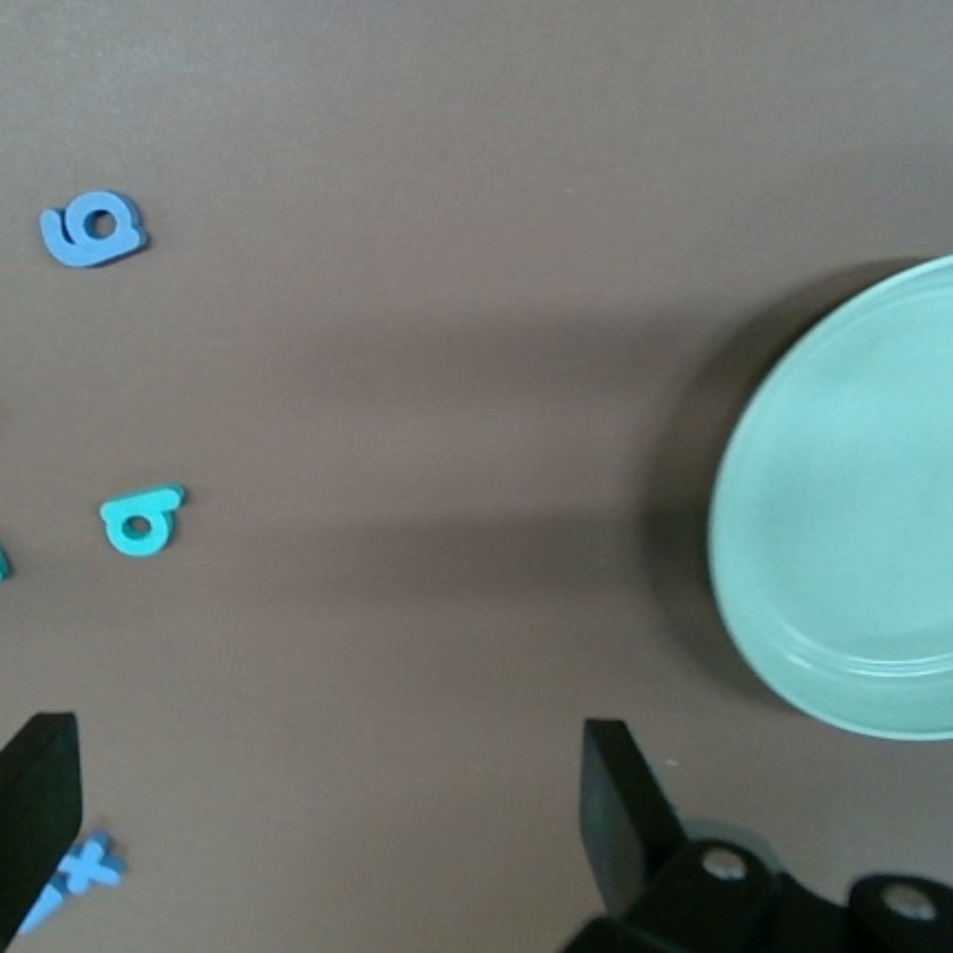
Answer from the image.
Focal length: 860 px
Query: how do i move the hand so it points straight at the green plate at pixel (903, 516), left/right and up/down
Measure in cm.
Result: Right 21.7 centimetres and up 0.3 centimetres
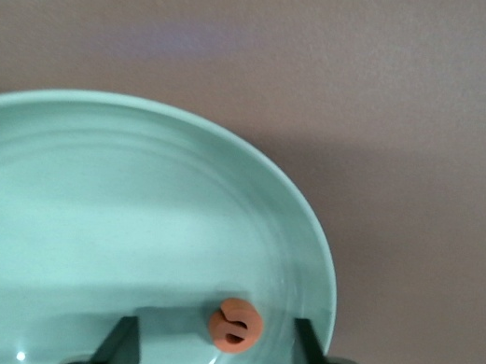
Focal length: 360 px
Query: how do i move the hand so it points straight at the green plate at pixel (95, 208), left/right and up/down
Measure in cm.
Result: Left 4.6 centimetres and up 6.0 centimetres
